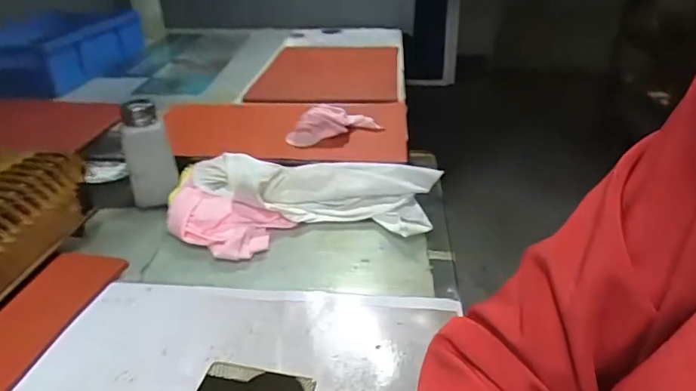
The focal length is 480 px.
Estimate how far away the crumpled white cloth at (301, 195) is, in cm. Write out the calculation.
Endpoints: (192, 176), (422, 208)
Real size ≈ 28.7 cm
Size in the image = √((422 - 192)² + (208 - 176)²) = 232 px
Distance from the camera = focal length · real size / size in the image = 480 · 28.7 / 232 = 59.4 cm
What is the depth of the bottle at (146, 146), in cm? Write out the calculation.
Endpoints: (136, 99), (160, 205)
Real size ≈ 13.3 cm
Size in the image = √((160 - 136)² + (205 - 99)²) = 109 px
Distance from the camera = focal length · real size / size in the image = 480 · 13.3 / 109 = 58.6 cm
